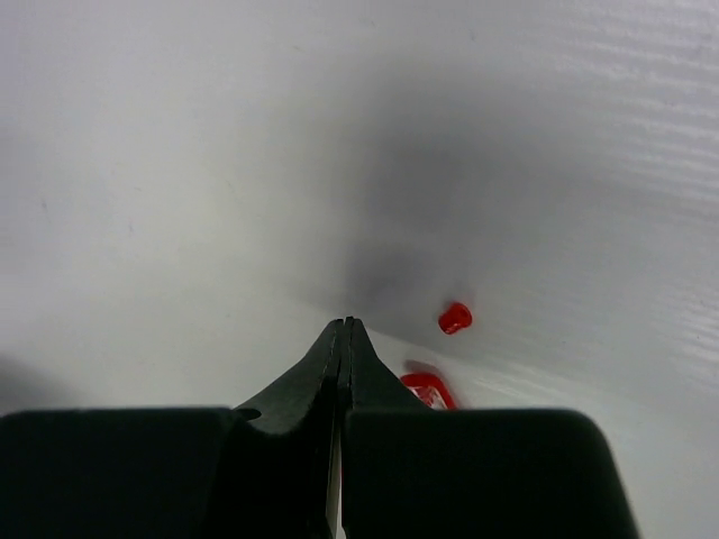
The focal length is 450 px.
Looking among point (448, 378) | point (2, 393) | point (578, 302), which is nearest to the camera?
point (578, 302)

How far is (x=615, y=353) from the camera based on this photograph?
5.06 inches

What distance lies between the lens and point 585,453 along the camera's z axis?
0.032 metres

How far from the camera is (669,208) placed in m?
0.109

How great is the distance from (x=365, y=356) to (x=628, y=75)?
0.295ft

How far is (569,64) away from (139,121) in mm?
140

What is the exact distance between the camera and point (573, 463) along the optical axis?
3.1 centimetres

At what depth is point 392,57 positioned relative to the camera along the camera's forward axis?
0.119 m

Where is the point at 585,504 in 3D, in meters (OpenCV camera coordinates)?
(0.015, 0.016, 0.030)

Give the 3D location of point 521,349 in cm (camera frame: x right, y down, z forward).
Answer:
(5.0, 2.4, 13.9)

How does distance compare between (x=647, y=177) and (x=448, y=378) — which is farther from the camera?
(x=448, y=378)

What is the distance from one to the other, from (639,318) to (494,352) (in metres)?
0.042

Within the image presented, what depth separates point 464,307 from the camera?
0.456 ft

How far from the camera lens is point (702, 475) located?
0.437 feet

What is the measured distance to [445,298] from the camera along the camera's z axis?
14.2cm

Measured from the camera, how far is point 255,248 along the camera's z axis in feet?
0.531

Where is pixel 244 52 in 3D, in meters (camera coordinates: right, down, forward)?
(-0.036, -0.067, 0.133)

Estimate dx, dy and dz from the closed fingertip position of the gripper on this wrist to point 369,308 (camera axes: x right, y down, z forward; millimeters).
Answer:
(8, -7, 5)

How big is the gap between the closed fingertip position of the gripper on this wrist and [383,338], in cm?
1.5

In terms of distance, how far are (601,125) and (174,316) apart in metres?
0.173

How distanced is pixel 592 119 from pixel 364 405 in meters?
0.088

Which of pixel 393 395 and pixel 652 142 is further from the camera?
pixel 652 142

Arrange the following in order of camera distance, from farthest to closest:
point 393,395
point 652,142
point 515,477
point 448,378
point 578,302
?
point 448,378
point 578,302
point 652,142
point 393,395
point 515,477

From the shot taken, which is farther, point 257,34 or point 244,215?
point 244,215

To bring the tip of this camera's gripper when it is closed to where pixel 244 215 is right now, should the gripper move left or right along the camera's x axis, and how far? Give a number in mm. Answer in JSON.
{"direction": "left", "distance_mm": 36}

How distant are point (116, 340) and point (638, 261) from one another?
0.221m

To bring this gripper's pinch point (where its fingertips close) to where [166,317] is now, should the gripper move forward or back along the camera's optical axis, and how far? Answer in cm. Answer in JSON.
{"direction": "forward", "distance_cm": 4.7}
